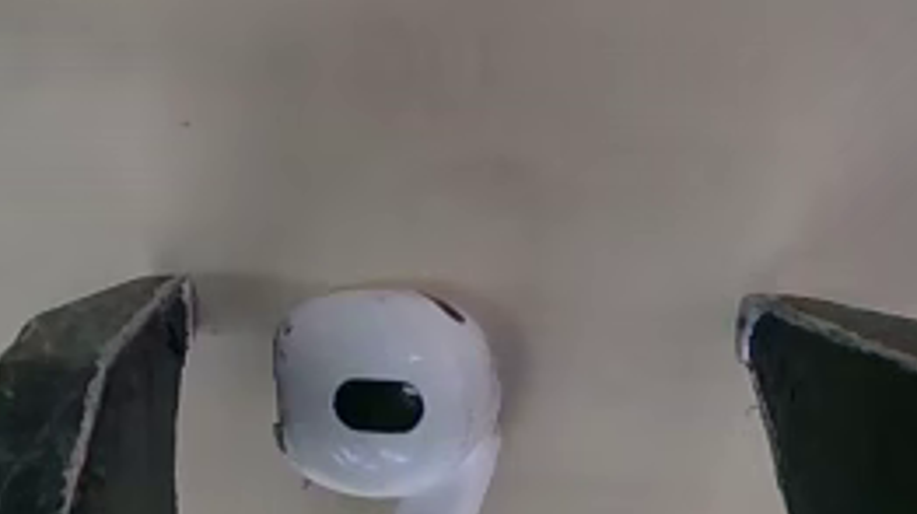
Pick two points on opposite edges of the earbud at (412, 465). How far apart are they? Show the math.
True size ≈ 1.5 cm
Edge pixels: (299, 465), (491, 465)
Size in the image = 491 - 299 = 192 px
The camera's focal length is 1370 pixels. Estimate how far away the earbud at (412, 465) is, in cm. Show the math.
Depth = focal length · true size / size in the image = 1370 · 1.5 / 192 = 10.7 cm
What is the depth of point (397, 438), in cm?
10.5
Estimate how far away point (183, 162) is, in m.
0.100
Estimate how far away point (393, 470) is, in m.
0.111
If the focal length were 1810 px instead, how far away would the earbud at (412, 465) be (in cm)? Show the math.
Depth = focal length · true size / size in the image = 1810 · 1.5 / 192 = 14.1 cm
